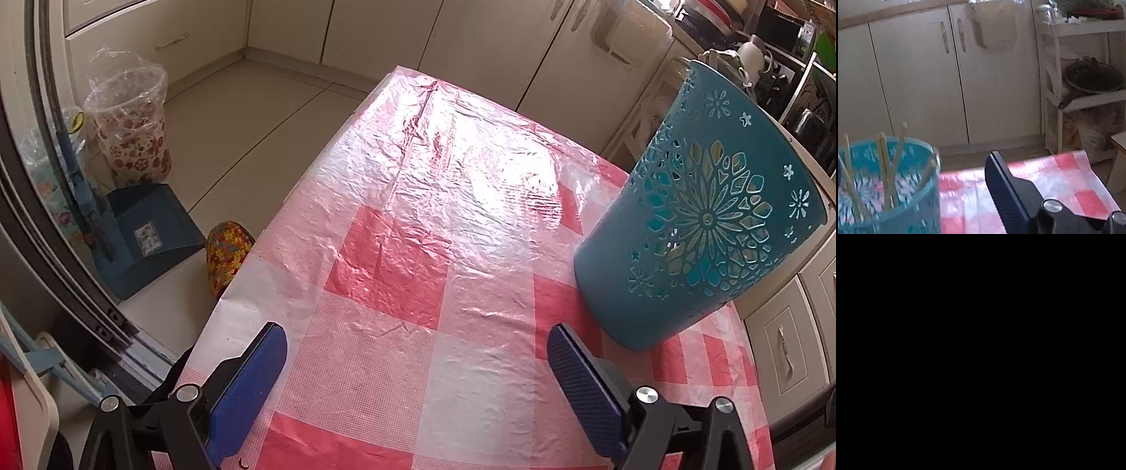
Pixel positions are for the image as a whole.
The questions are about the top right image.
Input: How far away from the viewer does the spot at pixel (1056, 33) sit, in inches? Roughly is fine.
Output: 33
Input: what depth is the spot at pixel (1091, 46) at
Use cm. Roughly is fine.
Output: 109
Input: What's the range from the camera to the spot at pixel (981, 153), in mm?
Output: 1299
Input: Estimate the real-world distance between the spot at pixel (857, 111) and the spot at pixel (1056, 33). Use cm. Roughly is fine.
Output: 101
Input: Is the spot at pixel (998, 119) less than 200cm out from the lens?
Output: Yes
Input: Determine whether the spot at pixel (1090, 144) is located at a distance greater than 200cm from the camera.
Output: No
